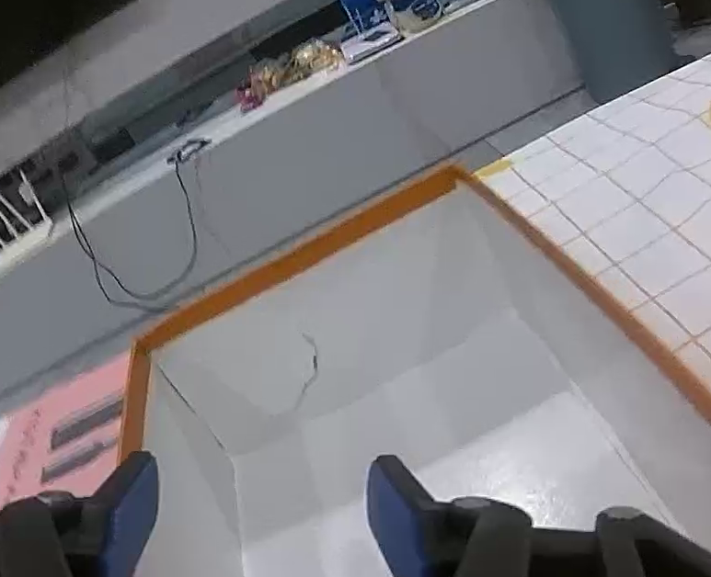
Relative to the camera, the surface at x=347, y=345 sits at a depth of 40.7 centimeters.
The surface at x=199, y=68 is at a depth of 168.6 centimeters.
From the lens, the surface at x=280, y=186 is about 158.4 centimeters away.
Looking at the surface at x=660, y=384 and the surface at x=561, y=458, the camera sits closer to the surface at x=660, y=384.
